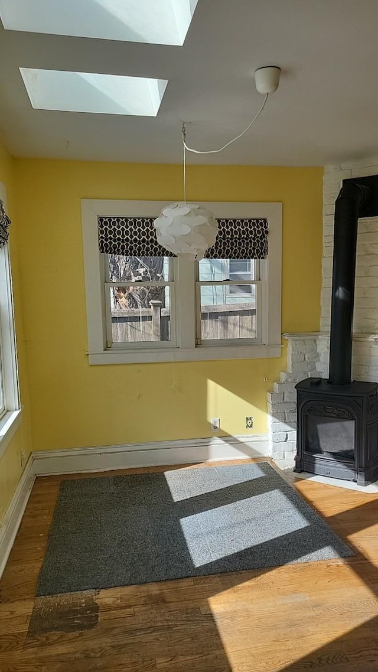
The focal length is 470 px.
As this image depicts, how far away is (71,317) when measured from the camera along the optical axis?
3803 millimetres

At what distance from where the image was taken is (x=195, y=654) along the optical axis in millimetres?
2037

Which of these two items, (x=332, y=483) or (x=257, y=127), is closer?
(x=257, y=127)

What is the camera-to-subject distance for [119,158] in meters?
3.61

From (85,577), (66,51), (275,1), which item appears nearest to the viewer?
(275,1)

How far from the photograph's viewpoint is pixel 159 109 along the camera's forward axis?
256cm

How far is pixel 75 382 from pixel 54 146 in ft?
5.90

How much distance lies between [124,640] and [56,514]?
1.29m

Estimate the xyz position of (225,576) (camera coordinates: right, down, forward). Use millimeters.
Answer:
(200, 1298, 2561)

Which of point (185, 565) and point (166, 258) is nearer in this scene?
point (185, 565)

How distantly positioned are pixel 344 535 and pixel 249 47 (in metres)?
2.69

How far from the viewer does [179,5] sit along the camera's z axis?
182cm

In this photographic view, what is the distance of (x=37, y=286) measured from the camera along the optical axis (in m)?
3.72

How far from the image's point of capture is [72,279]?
148 inches

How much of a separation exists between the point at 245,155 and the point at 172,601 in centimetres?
300

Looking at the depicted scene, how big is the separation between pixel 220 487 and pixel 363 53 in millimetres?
2866

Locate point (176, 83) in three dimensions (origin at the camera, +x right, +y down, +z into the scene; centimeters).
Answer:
(-6, -119, 223)

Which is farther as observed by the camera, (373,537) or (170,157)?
(170,157)

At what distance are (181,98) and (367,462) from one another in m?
2.78

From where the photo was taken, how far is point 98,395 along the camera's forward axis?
12.8 feet

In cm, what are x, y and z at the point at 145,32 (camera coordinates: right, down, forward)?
(-17, -118, 183)

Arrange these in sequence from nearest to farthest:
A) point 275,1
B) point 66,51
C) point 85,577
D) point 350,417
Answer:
1. point 275,1
2. point 66,51
3. point 85,577
4. point 350,417

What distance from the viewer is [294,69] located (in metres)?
2.10
